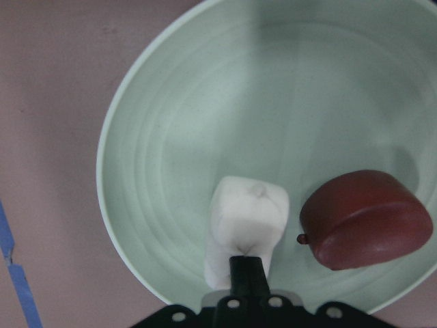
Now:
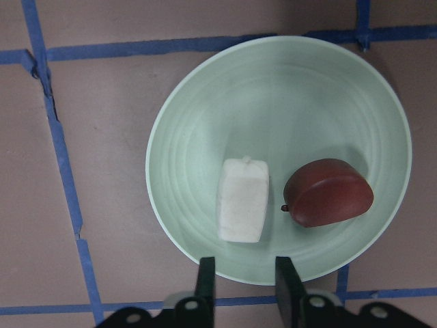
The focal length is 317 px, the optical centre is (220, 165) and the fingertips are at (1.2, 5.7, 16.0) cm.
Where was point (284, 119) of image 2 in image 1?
[310, 111]
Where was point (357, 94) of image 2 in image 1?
[423, 79]
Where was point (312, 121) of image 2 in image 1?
[350, 114]
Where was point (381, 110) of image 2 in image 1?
out of view
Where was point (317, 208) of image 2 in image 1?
[352, 246]
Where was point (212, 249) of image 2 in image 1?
[201, 288]
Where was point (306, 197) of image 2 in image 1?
[338, 231]
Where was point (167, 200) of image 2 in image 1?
[133, 220]
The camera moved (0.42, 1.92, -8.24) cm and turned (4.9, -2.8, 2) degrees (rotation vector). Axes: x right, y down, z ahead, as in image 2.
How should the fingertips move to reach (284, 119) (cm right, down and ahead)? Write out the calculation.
In image 1: (310, 111)
Lens distortion: small
Corrected for the turn = (310, 111) rotated by (-4.9, 2.8, -2) degrees = (324, 135)
Disparity in x = 324 - 284 = 40 px
Pixels from centre = 324 - 220 = 104 px
Depth = (focal length × move right - pixels from centre × move ahead) / disparity = (317 × 0.42 - 104 × (-8.24)) / 40 = (133.14 - (-856.96)) / 40 = 990.1 / 40 = 24.8 cm
Right of the camera = (x - centre x) × depth / focal length = (284 - 220) × 24.8 / 317 = 5.0 cm
Down from the camera = (y - centre y) × depth / focal length = (119 - 165) × 24.8 / 317 = -3.6 cm
Offset = (right, down, depth) - fingertips = (5.0, -3.6, 24.8) - (1.2, 5.7, 16.0) = (3.8, -9.3, 8.8) cm
Would closing now pinch that exact spot? no
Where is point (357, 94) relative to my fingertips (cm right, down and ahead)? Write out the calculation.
In image 1: (423, 79)
Lens distortion: small
Corrected for the turn = (423, 79) rotated by (-4.9, 2.8, -2) degrees = (438, 98)
Disparity in x = 438 - 357 = 81 px
Pixels from centre = 438 - 220 = 218 px
Depth = (focal length × move right - pixels from centre × move ahead) / disparity = (317 × 0.42 - 218 × (-8.24)) / 81 = (133.14 - (-1796.32)) / 81 = 1929.46 / 81 = 23.8 cm
Right of the camera = (x - centre x) × depth / focal length = (357 - 220) × 23.8 / 317 = 10.3 cm
Down from the camera = (y - centre y) × depth / focal length = (94 - 165) × 23.8 / 317 = -5.3 cm
Offset = (right, down, depth) - fingertips = (10.3, -5.3, 23.8) - (1.2, 5.7, 16.0) = (9.1, -11.0, 7.8) cm
Would closing now pinch that exact spot? no
